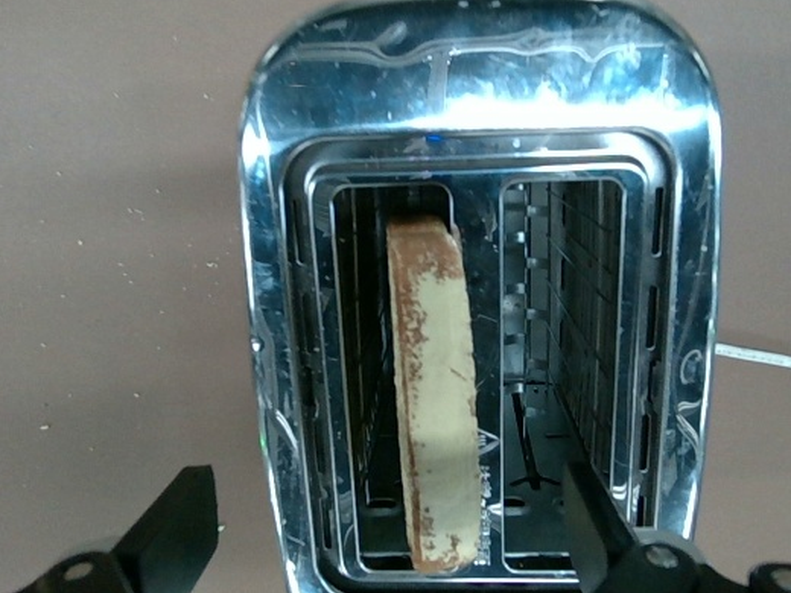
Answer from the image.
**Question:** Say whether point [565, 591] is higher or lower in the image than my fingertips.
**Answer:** Point [565, 591] is lower in the image.

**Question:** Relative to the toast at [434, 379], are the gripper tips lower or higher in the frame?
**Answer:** The gripper tips are lower in the frame.

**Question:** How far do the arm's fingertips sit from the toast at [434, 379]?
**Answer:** Estimated at 3.6 cm.

